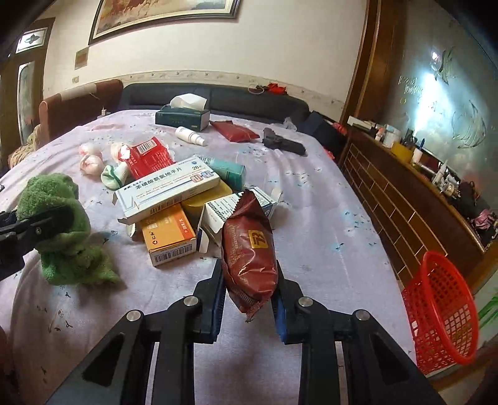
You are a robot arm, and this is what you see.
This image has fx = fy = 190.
- Is the red snack bag at (248,250) too wide to fit between the fingers when they open to 3 in?
- no
- Should the red packet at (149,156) go left or right if it is to be horizontally centred in this photo?
- right
- With the red packet as the goal, is the required motion of the red snack bag at (248,250) to the left or to the right in the image?
- left
- The red packet is staying where it is; to get the white tissue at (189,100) there, must it go farther from the camera or closer to it?
- closer
- I need the image direction: is the red snack bag at (248,250) up or down from the red packet in this shot?
- down
